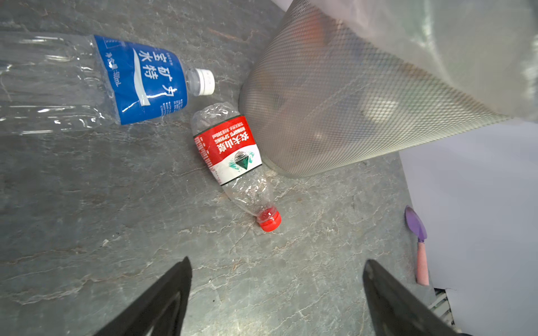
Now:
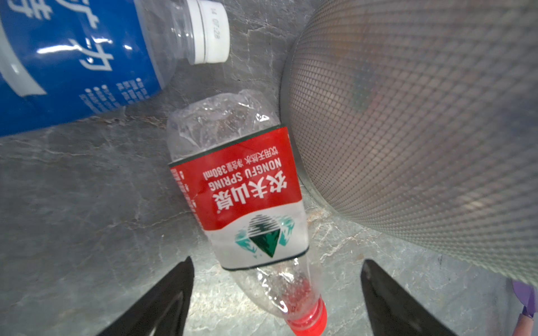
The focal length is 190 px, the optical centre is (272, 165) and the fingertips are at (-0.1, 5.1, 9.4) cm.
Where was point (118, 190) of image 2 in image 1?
[163, 156]
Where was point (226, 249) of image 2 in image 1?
[224, 170]
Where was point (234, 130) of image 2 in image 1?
[223, 117]
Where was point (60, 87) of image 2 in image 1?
[155, 102]
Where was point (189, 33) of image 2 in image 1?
[196, 82]
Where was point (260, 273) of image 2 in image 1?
[242, 181]
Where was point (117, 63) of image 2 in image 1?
[176, 93]
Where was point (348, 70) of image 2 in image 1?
[267, 92]
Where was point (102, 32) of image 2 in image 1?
[173, 82]
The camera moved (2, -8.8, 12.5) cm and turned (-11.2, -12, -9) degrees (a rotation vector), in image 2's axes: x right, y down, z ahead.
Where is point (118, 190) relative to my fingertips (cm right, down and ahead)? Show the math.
Same point in image 1: (163, 156)
Lens distortion: small
With the camera's turn undone = (163, 156) rotated by (11.2, 12, 9) degrees = (213, 107)
Disparity in x = 213 − 118 = 95 px
Pixels from centre = 213 − 272 = -59 px
Depth = (focal length × move right − pixels from centre × move ahead) ÷ disparity = (190 × 2 − (-59) × 12.5) ÷ 95 = (380 − (-737.5)) ÷ 95 = 1117.5 ÷ 95 = 11.8 cm
Right of the camera = (x − centre x) × depth ÷ focal length = (118 − 272) × 11.8 ÷ 190 = -9.6 cm
Down from the camera = (y − centre y) × depth ÷ focal length = (190 − 165) × 11.8 ÷ 190 = 1.6 cm
From the fingertips = (right, down, depth) − fingertips = (-9.6, 1.6, 11.8) − (-0.1, 5.1, 9.4) = (-9.5, -3.5, 2.4) cm
Between the fingers? no
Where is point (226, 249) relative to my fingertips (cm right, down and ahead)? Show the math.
Same point in image 1: (224, 170)
Lens distortion: small
With the camera's turn undone = (224, 170) rotated by (11.2, 12, 9) degrees = (267, 129)
Disparity in y = 129 − 249 = -120 px
Pixels from centre = 129 − 165 = -36 px
Depth = (focal length × move down − pixels from centre × move ahead) ÷ disparity = (190 × (-8.8) − (-36) × 12.5) ÷ (-120) = (-1672 − (-450)) ÷ (-120) = -1222 ÷ (-120) = 10.2 cm
Right of the camera ≈ -2.5 cm
Down from the camera ≈ 4.2 cm
From the fingertips = (right, down, depth) − fingertips = (-2.5, 4.2, 10.2) − (-0.1, 5.1, 9.4) = (-2.4, -0.9, 0.8) cm
Between the fingers? maybe
